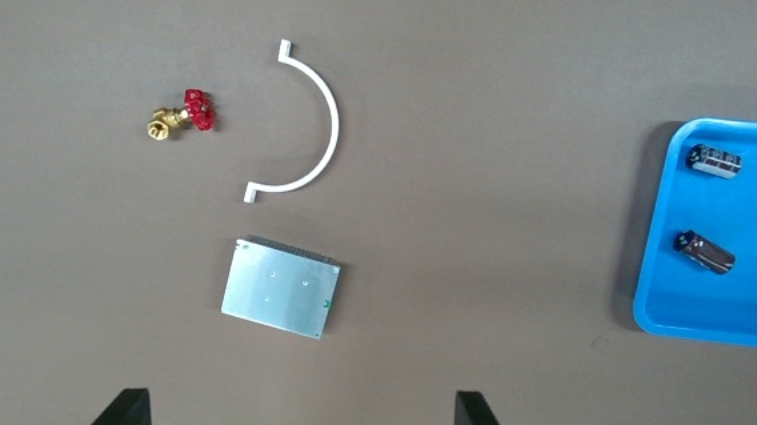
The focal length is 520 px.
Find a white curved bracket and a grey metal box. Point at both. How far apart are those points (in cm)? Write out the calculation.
White curved bracket: at (284, 57), depth ≈ 60.4 cm
Grey metal box: at (281, 285), depth ≈ 63.7 cm
Gap in the image plane ≈ 27.1 cm
Depth gap = 63.7 - 60.4 = 3.3 cm
Total distance = sqrt(gap in the image plane^2 + depth gap^2) = sqrt(27.1^2 + 3.3^2) = 27.3 cm
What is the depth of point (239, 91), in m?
0.63
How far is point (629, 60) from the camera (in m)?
0.60
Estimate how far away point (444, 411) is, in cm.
69.4
